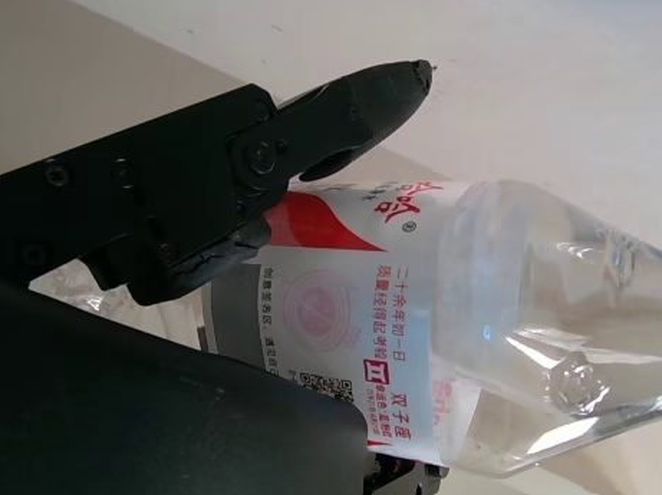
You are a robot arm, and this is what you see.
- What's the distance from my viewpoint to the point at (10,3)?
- 16.2 inches
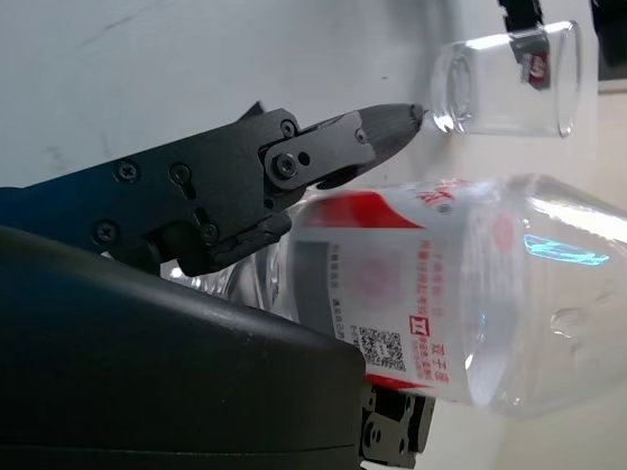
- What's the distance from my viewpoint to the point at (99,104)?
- 5.4 inches
